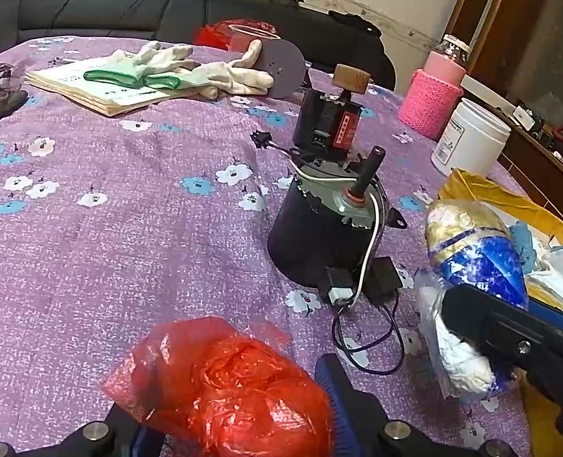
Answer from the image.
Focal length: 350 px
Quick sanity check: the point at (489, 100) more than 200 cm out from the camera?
no
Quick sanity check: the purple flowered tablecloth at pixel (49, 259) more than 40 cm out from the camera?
no
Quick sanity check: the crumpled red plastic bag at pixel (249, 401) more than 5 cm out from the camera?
yes
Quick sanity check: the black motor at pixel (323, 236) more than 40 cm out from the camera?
no
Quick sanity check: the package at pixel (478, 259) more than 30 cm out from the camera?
no
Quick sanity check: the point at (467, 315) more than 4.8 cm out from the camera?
yes
